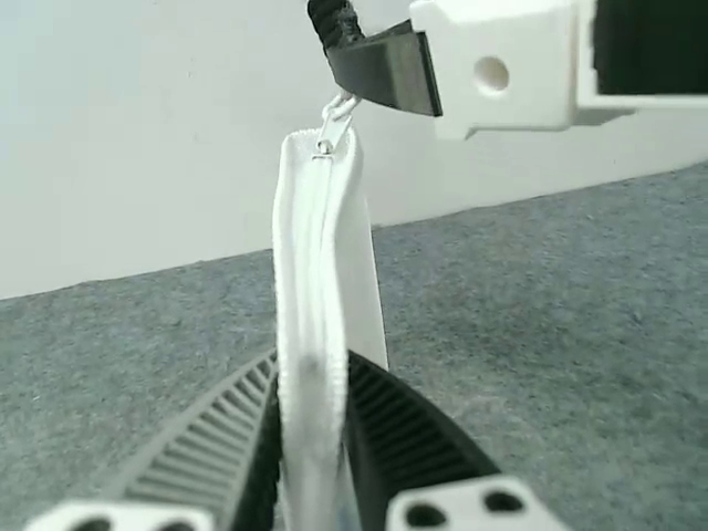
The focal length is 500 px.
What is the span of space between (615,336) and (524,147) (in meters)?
0.277

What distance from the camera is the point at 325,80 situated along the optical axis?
0.487 m

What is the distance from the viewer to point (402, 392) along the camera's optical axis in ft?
0.351

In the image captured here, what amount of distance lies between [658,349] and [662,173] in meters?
0.400

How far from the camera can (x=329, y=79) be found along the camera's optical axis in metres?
0.487

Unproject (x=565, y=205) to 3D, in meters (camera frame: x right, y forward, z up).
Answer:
(0.267, 0.626, 0.079)

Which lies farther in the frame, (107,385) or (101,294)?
(101,294)

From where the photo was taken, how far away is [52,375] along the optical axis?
39.2cm

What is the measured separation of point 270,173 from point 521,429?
33.9 centimetres

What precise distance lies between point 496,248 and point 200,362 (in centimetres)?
32.7

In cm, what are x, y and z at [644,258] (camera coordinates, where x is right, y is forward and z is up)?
(30.3, 51.9, 1.0)

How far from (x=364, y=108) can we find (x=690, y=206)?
42.4cm

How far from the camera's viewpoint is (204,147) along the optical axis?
1.582 ft

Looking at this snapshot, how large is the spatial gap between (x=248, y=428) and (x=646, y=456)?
31.7 centimetres

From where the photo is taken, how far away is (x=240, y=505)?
0.254ft

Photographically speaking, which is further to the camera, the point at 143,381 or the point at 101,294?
the point at 101,294

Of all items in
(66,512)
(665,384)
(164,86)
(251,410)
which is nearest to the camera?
(66,512)

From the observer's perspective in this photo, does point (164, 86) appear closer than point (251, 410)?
No

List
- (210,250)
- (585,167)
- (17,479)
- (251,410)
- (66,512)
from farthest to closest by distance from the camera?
(585,167) → (210,250) → (17,479) → (251,410) → (66,512)

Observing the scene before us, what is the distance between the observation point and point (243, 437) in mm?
92

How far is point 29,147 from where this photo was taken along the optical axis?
43.3cm

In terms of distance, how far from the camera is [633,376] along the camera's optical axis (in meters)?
0.379

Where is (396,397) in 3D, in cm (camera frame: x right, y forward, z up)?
(0.9, 10.5, -2.7)
